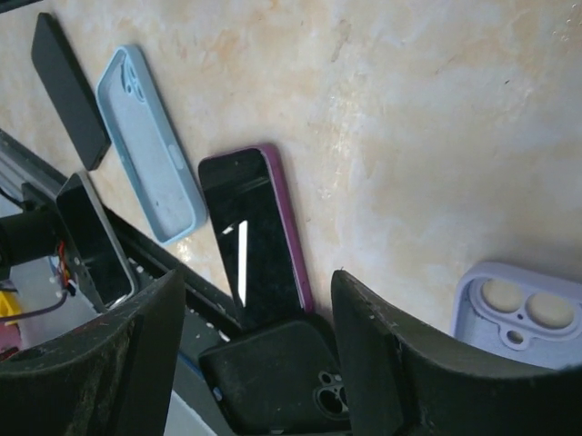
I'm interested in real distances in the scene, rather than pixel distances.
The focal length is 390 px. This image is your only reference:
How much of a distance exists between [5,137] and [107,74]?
38.8 centimetres

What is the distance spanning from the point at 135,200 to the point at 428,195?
0.27 m

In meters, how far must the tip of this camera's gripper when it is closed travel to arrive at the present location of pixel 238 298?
0.14

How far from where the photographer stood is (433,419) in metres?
0.06

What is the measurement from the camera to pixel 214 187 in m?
0.27

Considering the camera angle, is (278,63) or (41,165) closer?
(278,63)

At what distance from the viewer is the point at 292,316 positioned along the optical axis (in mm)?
249

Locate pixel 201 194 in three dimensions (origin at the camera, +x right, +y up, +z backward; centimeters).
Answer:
(-6.8, 1.7, -29.3)

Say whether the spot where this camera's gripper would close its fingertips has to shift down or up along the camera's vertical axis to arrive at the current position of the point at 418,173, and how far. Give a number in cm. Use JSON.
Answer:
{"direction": "up", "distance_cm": 4.2}

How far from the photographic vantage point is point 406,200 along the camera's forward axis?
0.627 feet

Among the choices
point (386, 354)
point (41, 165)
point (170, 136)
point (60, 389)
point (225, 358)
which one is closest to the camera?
point (60, 389)

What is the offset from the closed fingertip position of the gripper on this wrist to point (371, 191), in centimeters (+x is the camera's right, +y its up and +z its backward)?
(5.3, 3.5, -5.3)

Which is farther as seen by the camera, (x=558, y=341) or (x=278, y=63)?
(x=278, y=63)

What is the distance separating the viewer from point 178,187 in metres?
0.30

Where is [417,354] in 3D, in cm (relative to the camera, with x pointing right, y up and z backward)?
(2.3, -2.5, -7.4)

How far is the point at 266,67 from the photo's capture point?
0.729 feet

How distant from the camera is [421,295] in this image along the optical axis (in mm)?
200

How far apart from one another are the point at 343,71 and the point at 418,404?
6.42 inches

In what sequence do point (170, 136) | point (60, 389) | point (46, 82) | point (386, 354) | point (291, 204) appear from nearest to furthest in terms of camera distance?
1. point (60, 389)
2. point (386, 354)
3. point (291, 204)
4. point (170, 136)
5. point (46, 82)

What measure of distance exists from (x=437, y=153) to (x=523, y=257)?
5.5 centimetres

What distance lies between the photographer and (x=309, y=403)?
260 mm

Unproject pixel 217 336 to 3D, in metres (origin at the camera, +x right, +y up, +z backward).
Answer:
(-0.062, -0.100, -0.329)

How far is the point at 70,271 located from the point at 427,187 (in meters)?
0.49

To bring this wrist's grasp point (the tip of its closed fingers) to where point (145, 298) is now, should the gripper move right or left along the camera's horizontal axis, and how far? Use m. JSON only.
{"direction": "left", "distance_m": 0.028}

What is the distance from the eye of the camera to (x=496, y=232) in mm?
169

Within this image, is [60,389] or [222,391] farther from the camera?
[222,391]

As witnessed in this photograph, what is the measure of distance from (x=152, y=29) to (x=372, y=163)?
19.5 centimetres
